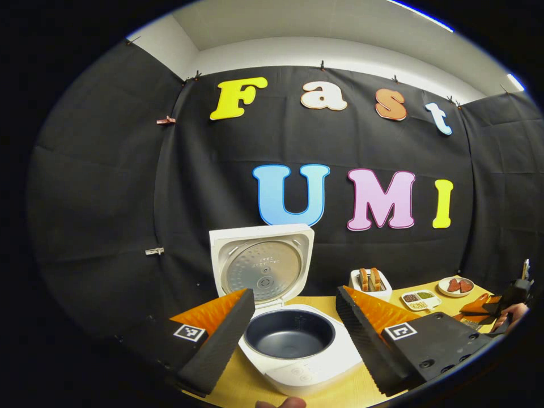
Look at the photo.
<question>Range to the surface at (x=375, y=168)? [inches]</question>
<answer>Approx. 27.7 inches.</answer>
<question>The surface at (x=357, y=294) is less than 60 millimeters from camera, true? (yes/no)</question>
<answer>No.</answer>
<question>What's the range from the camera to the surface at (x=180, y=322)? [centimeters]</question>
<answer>Approx. 7.5 centimeters.</answer>
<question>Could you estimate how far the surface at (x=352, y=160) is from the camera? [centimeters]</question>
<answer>Approx. 72.2 centimeters.</answer>
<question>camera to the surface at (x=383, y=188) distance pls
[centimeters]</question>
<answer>Approx. 70.0 centimeters.</answer>
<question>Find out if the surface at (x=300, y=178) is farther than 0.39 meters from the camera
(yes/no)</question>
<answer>Yes.</answer>
